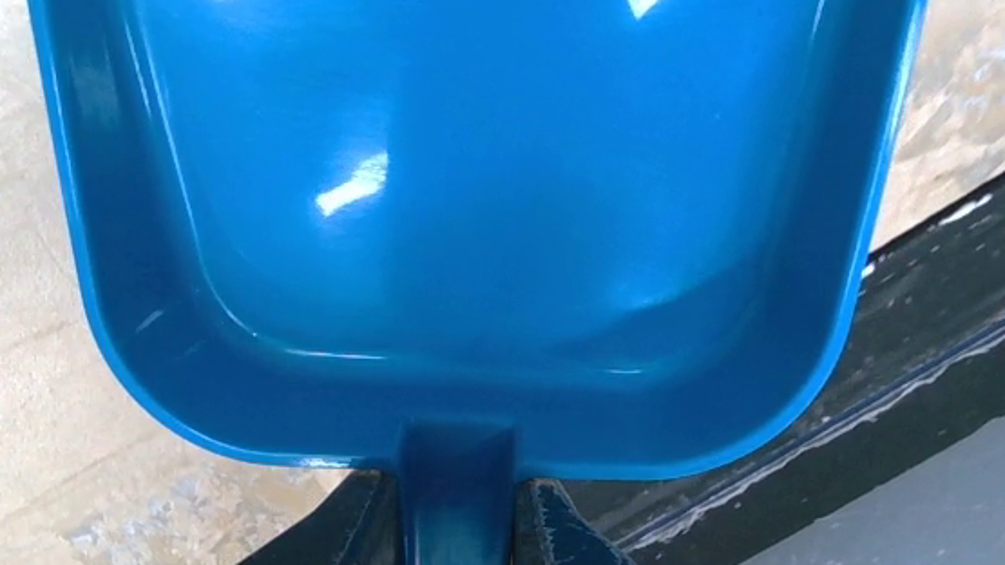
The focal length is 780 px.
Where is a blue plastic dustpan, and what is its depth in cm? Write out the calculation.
Location: (475, 129)
Edges: (93, 325), (846, 325)
Size in pixels = 846 - 93 = 753 px
Physical size ≈ 11.5 cm
Distance from the camera = focal length · physical size / size in pixels = 780 · 11.5 / 753 = 11.9 cm
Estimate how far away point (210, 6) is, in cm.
11.8
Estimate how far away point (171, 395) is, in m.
0.13
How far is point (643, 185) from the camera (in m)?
0.13
